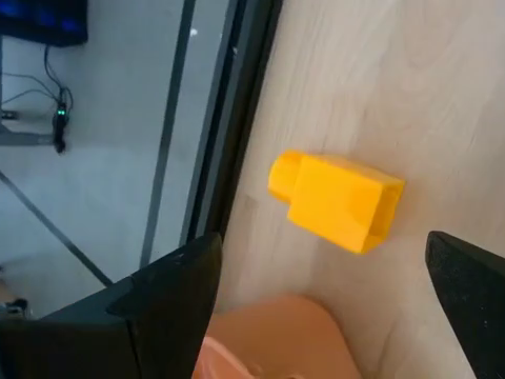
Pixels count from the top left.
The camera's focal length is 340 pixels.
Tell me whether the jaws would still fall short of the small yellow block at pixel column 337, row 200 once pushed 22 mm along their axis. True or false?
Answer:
true
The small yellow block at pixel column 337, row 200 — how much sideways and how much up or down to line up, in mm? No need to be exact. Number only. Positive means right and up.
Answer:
7, 5
